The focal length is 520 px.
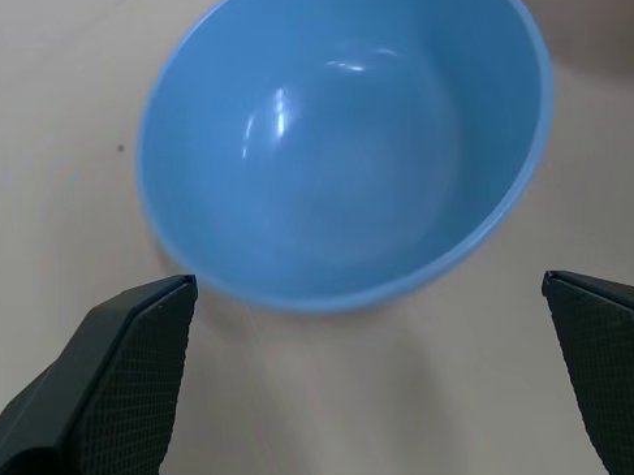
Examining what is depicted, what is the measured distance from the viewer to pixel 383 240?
0.623 feet

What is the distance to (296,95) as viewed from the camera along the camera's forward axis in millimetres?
214

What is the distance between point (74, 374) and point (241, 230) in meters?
0.134

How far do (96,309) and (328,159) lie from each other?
14.0cm

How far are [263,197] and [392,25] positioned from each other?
85mm

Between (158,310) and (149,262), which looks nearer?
(158,310)

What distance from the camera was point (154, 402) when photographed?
7.8 centimetres

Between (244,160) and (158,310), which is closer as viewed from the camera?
(158,310)

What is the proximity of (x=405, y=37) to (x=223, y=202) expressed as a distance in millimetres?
97

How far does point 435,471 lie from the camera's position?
158mm

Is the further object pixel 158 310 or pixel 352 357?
pixel 352 357

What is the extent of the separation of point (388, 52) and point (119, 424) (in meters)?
0.181

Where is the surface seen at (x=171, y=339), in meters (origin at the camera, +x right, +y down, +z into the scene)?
(-0.025, 0.017, 0.088)

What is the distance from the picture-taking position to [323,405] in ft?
0.579

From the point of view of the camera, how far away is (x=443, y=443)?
0.160 m

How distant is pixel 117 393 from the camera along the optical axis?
67mm

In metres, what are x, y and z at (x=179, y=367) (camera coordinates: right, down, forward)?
(-0.024, 0.023, 0.091)

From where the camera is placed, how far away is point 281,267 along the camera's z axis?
0.632ft

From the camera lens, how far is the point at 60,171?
265mm

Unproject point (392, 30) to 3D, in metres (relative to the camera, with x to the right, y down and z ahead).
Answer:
(0.030, -0.082, 0.203)

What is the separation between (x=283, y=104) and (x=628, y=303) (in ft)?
0.538
